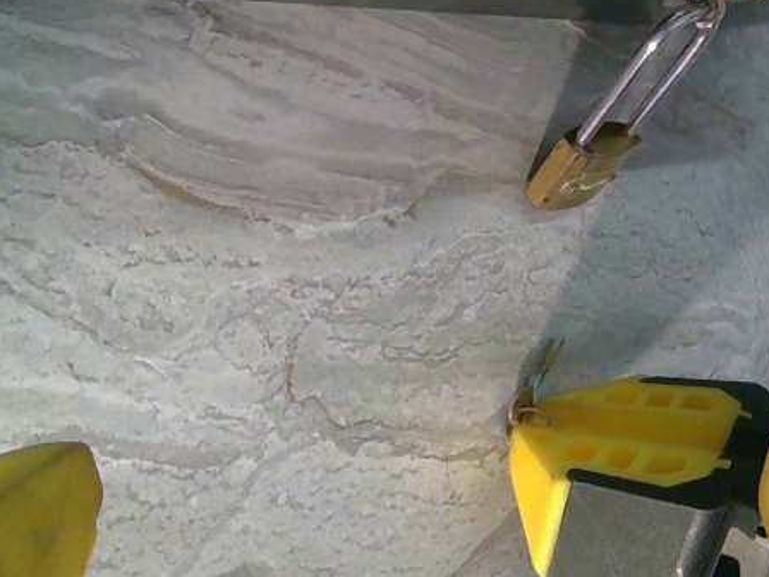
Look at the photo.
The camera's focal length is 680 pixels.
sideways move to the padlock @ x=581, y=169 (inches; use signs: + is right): 1.8
